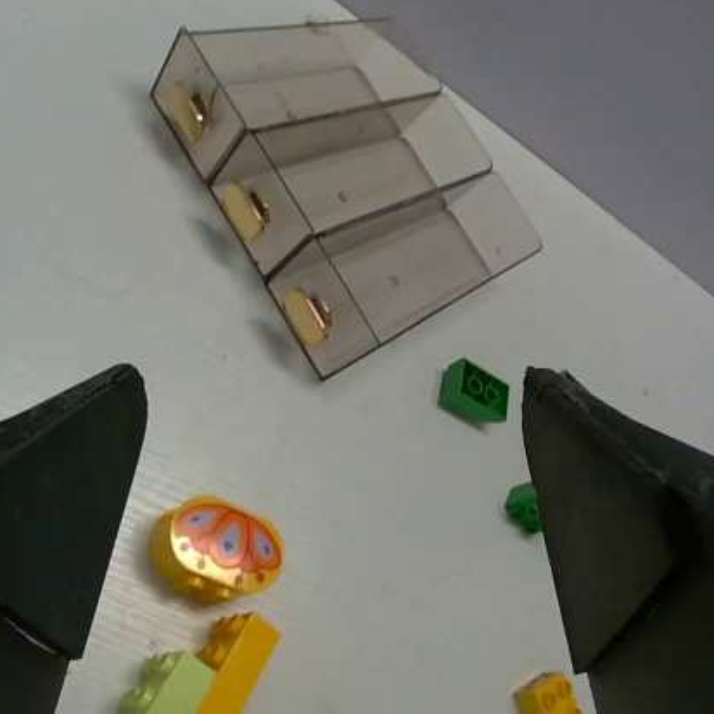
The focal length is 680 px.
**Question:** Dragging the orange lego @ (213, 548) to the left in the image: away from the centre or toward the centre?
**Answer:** away from the centre

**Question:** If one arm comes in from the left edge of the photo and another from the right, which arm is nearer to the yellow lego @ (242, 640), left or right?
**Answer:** left

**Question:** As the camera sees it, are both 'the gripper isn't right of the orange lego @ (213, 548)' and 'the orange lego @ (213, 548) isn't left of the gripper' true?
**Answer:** no

